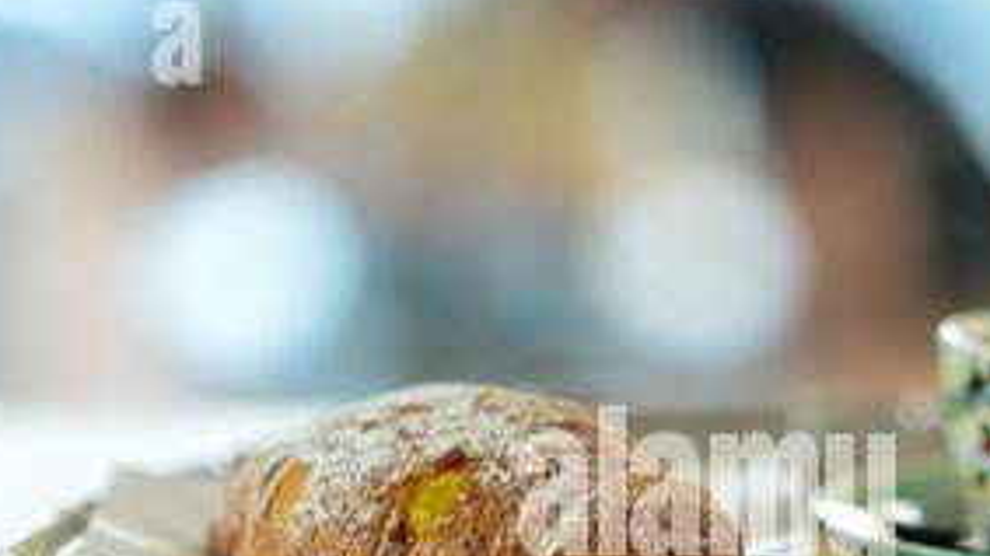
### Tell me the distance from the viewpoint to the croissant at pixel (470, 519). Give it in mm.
817 mm

